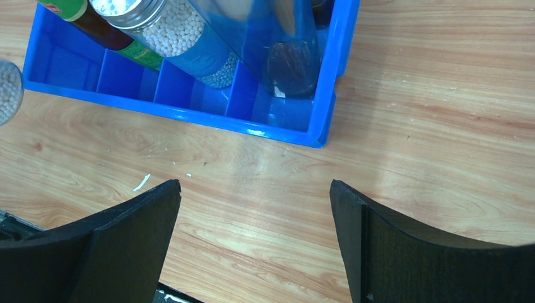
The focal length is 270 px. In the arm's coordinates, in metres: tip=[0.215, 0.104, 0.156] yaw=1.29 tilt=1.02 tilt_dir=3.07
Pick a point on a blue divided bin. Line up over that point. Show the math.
Blue divided bin: pixel (73, 69)
Spot straight below the gripper: (301, 184)
Gap right in the image: about -0.285 m
Gap up in the image: about 0.144 m
Image right, in the arm's axes = (cos(yaw), sin(yaw)) = (cos(1.29), sin(1.29)) = (0.277, 0.961)
Image up, in the arm's axes = (-sin(yaw), cos(yaw)) = (-0.961, 0.277)
Move = gap right * image right + gap up * image up = -0.285 * (0.277, 0.961) + 0.144 * (-0.961, 0.277) = (-0.217, -0.234) m
Target = tip + move = (0.215, 0.104) + (-0.217, -0.234) = (-0.002, -0.130) m
Distance to move = sqrt((-0.217)^2 + (-0.234)^2) = 0.319 m
Lined up already (within 0.02 m)? 0.319 >= 0.02, so no
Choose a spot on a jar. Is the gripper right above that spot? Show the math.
Jar: pixel (164, 23)
Spot straight below the gripper: (301, 184)
Gap right in the image: about -0.071 m
Gap up in the image: about 0.113 m
Image right, in the arm's axes = (cos(yaw), sin(yaw)) = (cos(1.29), sin(1.29)) = (0.277, 0.961)
Image up, in the arm's axes = (-sin(yaw), cos(yaw)) = (-0.961, 0.277)
Move = gap right * image right + gap up * image up = -0.071 * (0.277, 0.961) + 0.113 * (-0.961, 0.277) = (-0.128, -0.037) m
Target = tip + move = (0.215, 0.104) + (-0.128, -0.037) = (0.087, 0.067) m
Distance to move = sqrt((-0.128)^2 + (-0.037)^2) = 0.133 m
Lined up (within 0.02 m)? 0.133 >= 0.02, so no
